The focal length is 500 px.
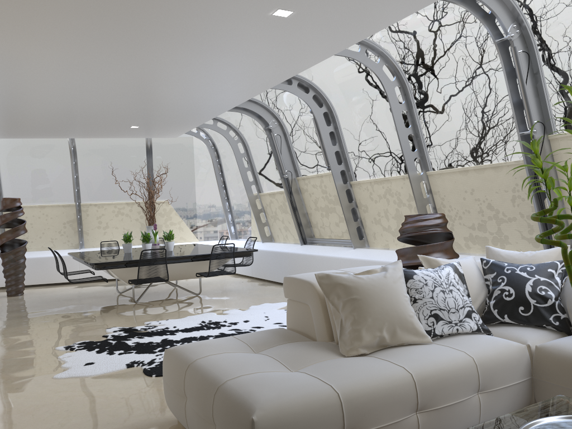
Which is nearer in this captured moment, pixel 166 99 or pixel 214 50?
pixel 214 50

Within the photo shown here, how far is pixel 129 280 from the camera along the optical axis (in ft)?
22.9

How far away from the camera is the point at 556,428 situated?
6.32 feet

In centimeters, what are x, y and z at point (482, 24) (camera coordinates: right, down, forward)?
(188, -181, 474)

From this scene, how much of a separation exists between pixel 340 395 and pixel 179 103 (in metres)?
5.46

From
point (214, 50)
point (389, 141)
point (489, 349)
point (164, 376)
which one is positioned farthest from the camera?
point (389, 141)

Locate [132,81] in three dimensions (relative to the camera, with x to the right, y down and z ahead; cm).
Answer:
(-176, -153, 569)

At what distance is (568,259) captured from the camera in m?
1.73

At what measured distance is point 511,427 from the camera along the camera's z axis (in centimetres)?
195

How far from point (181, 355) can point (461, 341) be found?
1707 mm

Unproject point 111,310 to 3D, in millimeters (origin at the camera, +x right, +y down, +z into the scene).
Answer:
(-2562, 1406, 7271)

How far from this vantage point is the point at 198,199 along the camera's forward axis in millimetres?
11509

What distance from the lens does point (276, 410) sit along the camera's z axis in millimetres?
2148

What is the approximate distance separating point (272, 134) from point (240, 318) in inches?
136

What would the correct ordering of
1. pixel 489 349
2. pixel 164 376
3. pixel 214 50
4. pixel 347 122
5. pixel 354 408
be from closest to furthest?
pixel 354 408 < pixel 489 349 < pixel 164 376 < pixel 214 50 < pixel 347 122

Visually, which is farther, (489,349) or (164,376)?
(164,376)

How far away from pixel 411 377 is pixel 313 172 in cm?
596

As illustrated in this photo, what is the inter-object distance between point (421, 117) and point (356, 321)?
12.2ft

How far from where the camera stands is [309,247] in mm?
8472

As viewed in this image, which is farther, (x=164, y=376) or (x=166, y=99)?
(x=166, y=99)

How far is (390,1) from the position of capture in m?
3.82

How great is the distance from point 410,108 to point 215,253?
3293 mm

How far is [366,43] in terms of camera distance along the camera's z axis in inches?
223
